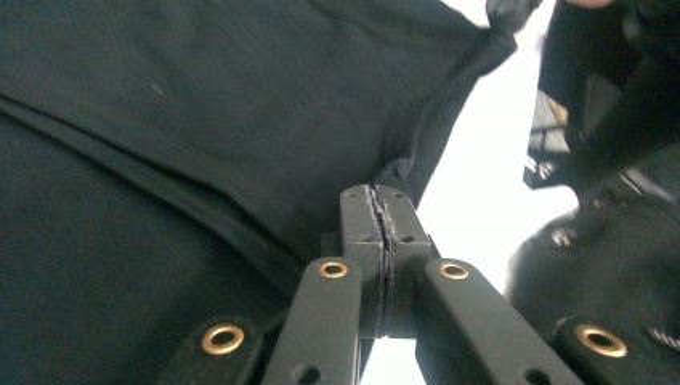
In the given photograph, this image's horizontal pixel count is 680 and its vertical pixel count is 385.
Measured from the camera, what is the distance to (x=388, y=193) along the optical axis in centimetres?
11.2

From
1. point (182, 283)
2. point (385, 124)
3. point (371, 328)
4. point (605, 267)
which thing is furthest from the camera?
point (605, 267)

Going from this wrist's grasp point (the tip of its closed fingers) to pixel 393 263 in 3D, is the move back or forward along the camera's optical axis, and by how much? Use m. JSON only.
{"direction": "back", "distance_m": 0.032}

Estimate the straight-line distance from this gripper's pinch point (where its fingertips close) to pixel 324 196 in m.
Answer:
0.06

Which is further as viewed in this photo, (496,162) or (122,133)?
(496,162)

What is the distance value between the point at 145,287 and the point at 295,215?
0.07 m

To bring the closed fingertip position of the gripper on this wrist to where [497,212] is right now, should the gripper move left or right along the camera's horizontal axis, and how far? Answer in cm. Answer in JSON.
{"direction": "right", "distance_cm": 8.9}

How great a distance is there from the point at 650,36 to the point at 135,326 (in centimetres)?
46.2

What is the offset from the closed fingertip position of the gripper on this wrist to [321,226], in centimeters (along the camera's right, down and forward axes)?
(-1.8, 0.9, 5.1)

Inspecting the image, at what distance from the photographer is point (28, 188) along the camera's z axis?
0.417ft

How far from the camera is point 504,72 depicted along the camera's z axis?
0.981ft

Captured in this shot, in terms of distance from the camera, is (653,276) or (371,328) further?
(653,276)

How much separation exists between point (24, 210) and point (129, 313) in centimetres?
5.3

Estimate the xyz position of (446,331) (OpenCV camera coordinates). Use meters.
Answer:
(0.019, 0.025, 0.062)

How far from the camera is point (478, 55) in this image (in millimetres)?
270

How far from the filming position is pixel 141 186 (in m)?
0.14

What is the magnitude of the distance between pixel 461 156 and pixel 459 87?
0.187 feet

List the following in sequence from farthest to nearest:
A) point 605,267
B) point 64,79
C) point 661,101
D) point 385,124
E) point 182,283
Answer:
1. point 661,101
2. point 605,267
3. point 385,124
4. point 64,79
5. point 182,283

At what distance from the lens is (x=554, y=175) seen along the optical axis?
492 mm

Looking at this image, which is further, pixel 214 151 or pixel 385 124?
pixel 385 124

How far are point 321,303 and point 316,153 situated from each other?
126mm

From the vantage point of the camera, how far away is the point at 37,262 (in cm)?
11.8

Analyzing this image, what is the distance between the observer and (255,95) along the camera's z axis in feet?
0.60

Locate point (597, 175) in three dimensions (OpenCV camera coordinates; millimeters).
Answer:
(337, -23, 452)

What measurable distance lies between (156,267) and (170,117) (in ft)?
0.23

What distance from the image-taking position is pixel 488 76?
28.7 cm

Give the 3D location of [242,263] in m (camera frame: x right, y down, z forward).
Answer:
(-0.038, 0.028, 0.136)
